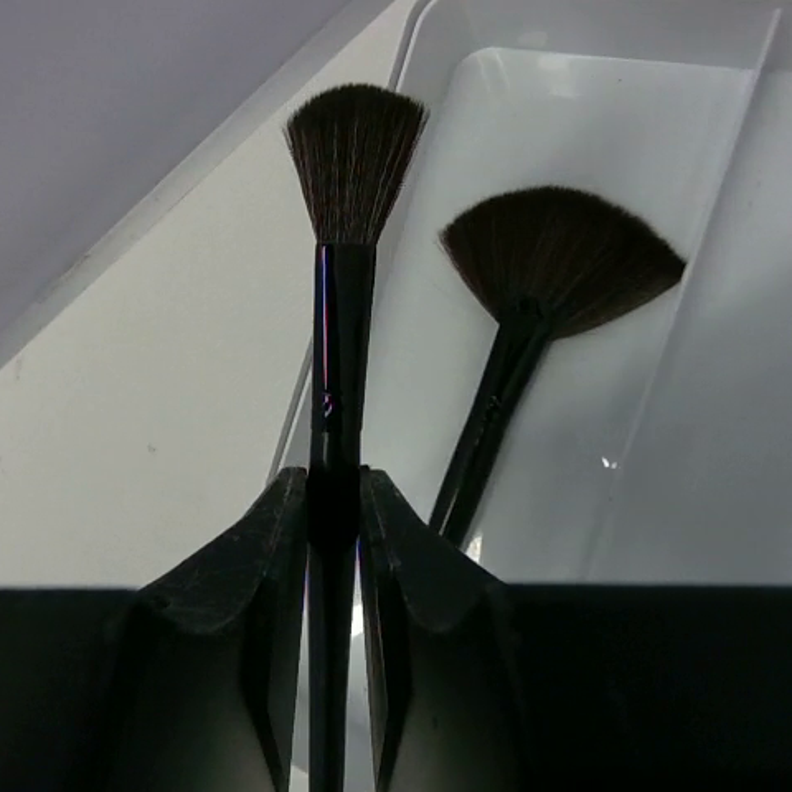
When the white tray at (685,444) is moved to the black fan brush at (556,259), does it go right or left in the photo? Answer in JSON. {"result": "left"}
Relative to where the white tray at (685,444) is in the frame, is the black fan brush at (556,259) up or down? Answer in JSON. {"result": "up"}
